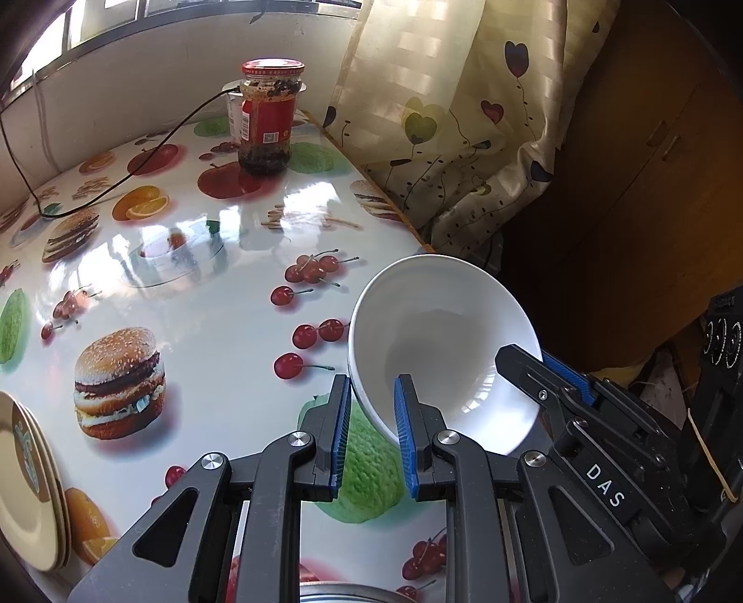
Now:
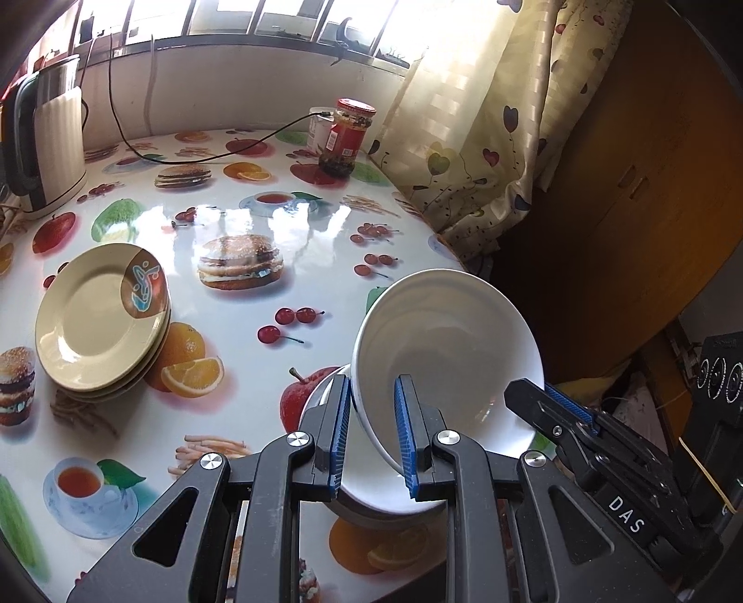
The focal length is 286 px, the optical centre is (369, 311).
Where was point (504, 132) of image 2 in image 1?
[508, 77]
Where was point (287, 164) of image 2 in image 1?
[196, 174]
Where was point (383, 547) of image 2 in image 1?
out of view
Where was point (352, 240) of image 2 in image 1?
[274, 300]
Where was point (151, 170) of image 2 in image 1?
[44, 232]
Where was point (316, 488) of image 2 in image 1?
on the gripper
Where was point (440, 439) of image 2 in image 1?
on the gripper
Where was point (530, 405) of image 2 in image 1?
moved
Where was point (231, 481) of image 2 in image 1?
on the gripper
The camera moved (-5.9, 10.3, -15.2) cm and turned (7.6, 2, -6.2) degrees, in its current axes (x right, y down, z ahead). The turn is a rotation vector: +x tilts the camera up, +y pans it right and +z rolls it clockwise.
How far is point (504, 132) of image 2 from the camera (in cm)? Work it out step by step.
Match in image 1: (508, 77)
Lens distortion: too large to triangulate
Estimated depth ~ 50.9 cm
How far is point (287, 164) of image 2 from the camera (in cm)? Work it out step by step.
Match in image 1: (196, 174)
Lens distortion: too large to triangulate
Estimated depth ~ 43.6 cm
